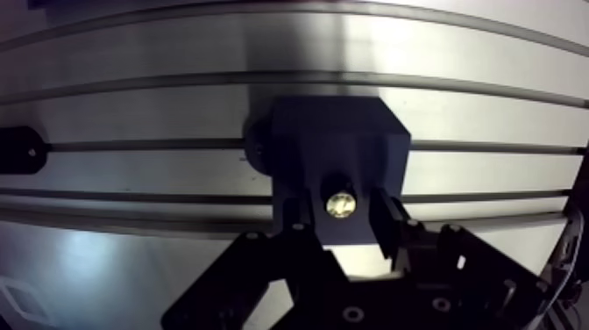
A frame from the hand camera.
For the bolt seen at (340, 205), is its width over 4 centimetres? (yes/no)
No
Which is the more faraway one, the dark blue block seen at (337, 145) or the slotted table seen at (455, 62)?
The slotted table, I'd say.
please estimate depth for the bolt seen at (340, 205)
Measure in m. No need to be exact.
0.18 metres, roughly.
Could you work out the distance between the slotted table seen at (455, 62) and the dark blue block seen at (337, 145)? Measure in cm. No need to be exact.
approx 13 centimetres
